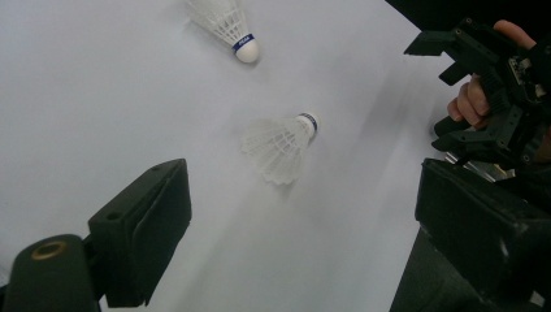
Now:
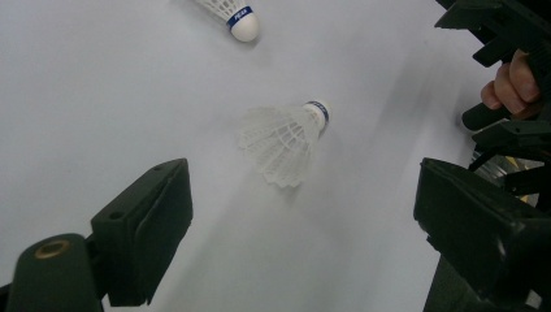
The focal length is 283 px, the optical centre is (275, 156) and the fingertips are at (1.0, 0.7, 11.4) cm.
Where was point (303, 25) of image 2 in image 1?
[297, 47]
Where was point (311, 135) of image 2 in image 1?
[302, 142]
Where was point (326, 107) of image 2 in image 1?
[315, 118]
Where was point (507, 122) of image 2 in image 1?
[458, 132]
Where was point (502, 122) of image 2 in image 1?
[454, 132]
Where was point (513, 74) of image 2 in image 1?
[470, 92]
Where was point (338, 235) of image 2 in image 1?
[327, 226]
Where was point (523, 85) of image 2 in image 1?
[477, 101]
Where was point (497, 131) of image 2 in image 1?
[448, 139]
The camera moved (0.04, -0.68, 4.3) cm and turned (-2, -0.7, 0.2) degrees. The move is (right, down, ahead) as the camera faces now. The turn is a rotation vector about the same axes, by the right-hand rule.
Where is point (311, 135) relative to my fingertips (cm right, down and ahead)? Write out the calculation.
Same point in image 1: (302, 142)
Lens distortion: small
Corrected for the turn = (302, 142) rotated by (2, 0.7, -0.2) degrees = (305, 132)
Disparity in x = 305 - 311 = -6 px, too small to triangulate
Depth ~ 23.1 cm
Right of the camera = (x - centre x) * depth / focal length = (311 - 275) * 23.1 / 283 = 2.9 cm
Down from the camera = (y - centre y) * depth / focal length = (135 - 156) * 23.1 / 283 = -1.7 cm
From the fingertips = (right, down, depth) - fingertips = (2.9, -1.7, 23.1) - (1.0, 0.7, 11.4) = (1.9, -2.4, 11.7) cm
Between the fingers? no
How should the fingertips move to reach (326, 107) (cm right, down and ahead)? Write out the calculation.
Same point in image 1: (315, 118)
Lens distortion: small
Corrected for the turn = (315, 118) rotated by (2, 0.7, -0.2) degrees = (319, 108)
Disparity in x = 319 - 326 = -7 px, too small to triangulate
Depth ~ 23.5 cm
Right of the camera = (x - centre x) * depth / focal length = (326 - 275) * 23.5 / 283 = 4.2 cm
Down from the camera = (y - centre y) * depth / focal length = (107 - 156) * 23.5 / 283 = -4.1 cm
From the fingertips = (right, down, depth) - fingertips = (4.2, -4.1, 23.5) - (1.0, 0.7, 11.4) = (3.2, -4.8, 12.1) cm
Between the fingers? no
